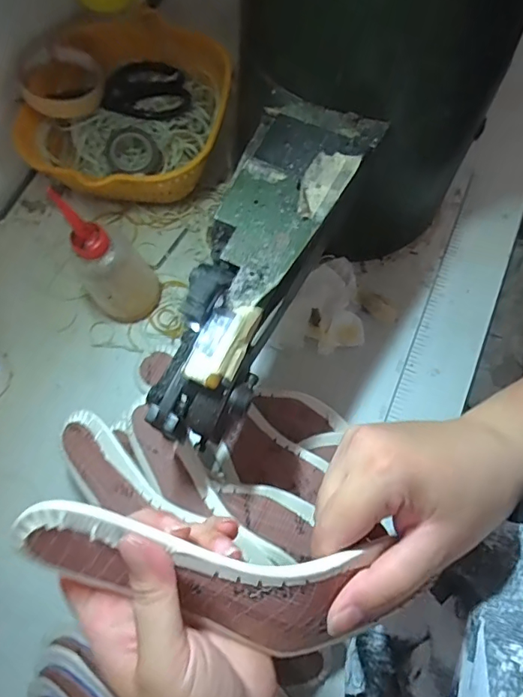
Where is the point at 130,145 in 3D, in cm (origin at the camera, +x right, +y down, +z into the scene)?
(-13.6, -21.3, 50.3)

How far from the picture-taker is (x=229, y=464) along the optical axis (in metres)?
0.40

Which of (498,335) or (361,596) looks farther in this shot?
(498,335)

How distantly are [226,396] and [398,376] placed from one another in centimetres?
24.0

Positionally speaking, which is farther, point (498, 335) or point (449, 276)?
point (498, 335)

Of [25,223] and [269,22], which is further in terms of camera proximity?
[25,223]

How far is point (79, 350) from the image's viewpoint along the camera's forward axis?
48.0cm

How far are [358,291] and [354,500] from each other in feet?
1.01

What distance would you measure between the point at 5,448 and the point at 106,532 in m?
0.28

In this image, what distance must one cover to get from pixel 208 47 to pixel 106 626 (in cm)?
53.4

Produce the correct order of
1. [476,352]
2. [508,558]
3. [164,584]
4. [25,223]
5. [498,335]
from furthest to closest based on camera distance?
[498,335] > [25,223] > [476,352] > [508,558] > [164,584]

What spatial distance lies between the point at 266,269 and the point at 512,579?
8.57 inches

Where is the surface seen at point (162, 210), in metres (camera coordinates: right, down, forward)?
(-0.108, -0.151, 0.528)

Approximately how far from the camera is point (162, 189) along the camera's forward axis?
48.1 centimetres

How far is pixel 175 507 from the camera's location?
342 millimetres

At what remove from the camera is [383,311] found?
1.621ft

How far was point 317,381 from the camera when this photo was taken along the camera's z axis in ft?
1.57

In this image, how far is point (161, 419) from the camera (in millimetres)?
302

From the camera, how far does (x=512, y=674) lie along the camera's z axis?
20.7cm

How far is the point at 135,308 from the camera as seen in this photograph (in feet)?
1.53

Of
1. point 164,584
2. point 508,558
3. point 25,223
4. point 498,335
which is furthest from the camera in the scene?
point 498,335

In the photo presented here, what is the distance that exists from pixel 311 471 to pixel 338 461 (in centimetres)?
14.6

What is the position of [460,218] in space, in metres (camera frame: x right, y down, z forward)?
(0.216, -0.141, 0.530)
